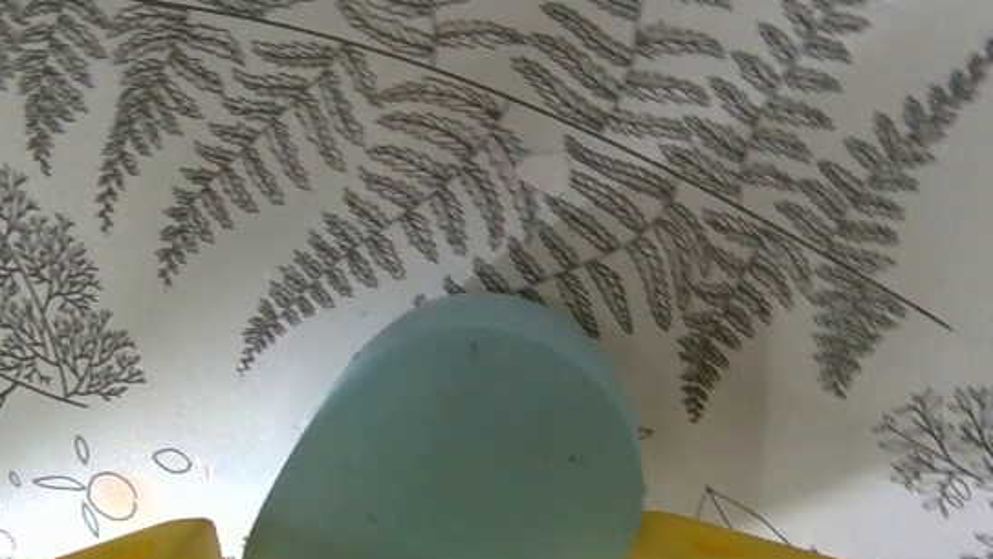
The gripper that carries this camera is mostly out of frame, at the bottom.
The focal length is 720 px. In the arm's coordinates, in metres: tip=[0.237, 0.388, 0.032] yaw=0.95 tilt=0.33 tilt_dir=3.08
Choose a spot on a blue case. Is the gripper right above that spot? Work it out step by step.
Blue case: pixel (455, 508)
Going straight down, the gripper lands at: (421, 550)
Offset right in the image ~ 0.004 m
Offset up in the image ~ 0.008 m
Image right, in the arm's axes = (cos(yaw), sin(yaw)) = (cos(0.95), sin(0.95)) = (0.582, 0.813)
Image up, in the arm's axes = (-sin(yaw), cos(yaw)) = (-0.813, 0.582)
Move = offset right * image right + offset up * image up = 0.004 * (0.582, 0.813) + 0.008 * (-0.813, 0.582) = (-0.004, 0.008) m
Target = tip + move = (0.237, 0.388) + (-0.004, 0.008) = (0.233, 0.396) m
Distance to move = sqrt((-0.004)**2 + 0.008**2) = 0.009 m
Lined up (within 0.02 m)? 0.009 < 0.02, so yes
